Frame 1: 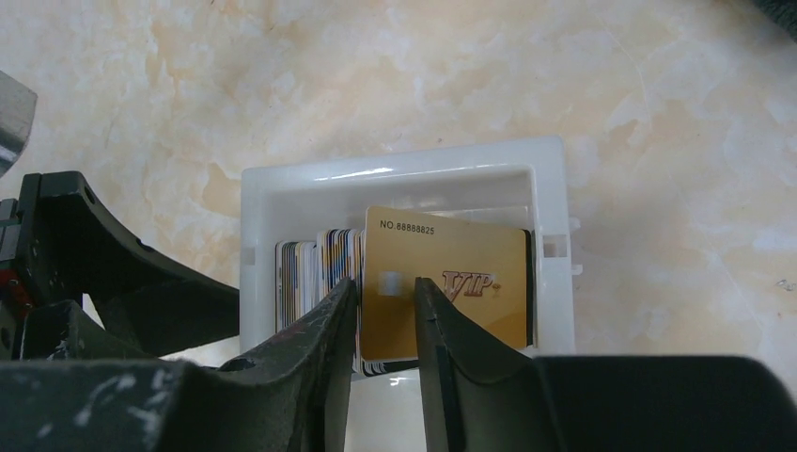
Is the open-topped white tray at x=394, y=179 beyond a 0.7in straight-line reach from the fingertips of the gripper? yes
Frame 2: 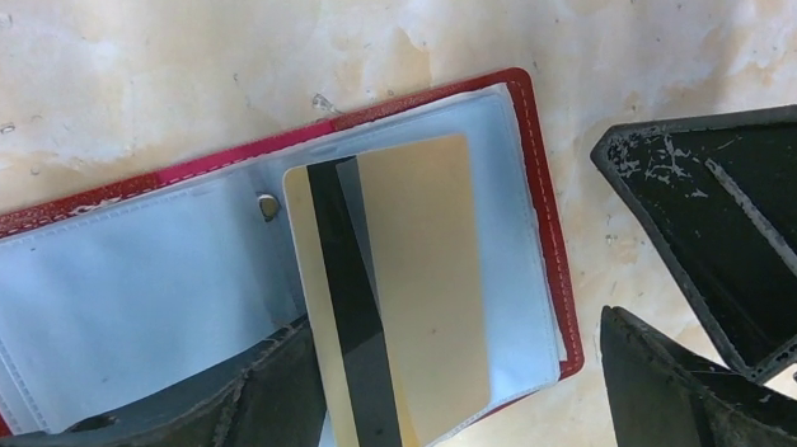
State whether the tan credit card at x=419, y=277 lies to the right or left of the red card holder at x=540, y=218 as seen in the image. left
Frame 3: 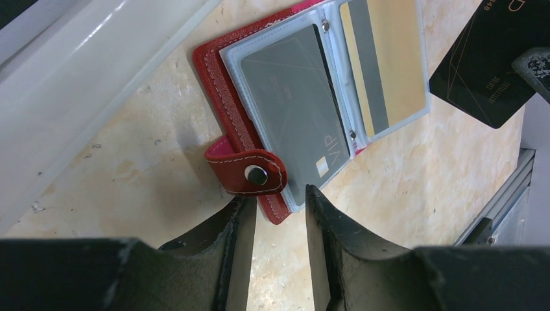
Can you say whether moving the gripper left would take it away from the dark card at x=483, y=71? yes
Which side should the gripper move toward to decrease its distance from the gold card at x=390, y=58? right
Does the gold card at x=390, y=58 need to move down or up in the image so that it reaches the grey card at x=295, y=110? down
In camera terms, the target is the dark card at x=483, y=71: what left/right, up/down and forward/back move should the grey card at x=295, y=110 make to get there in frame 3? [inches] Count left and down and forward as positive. [-4.6, -1.1, 1.0]
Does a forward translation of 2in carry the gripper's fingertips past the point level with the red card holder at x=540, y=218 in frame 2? yes
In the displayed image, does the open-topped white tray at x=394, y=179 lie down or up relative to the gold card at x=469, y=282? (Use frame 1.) up
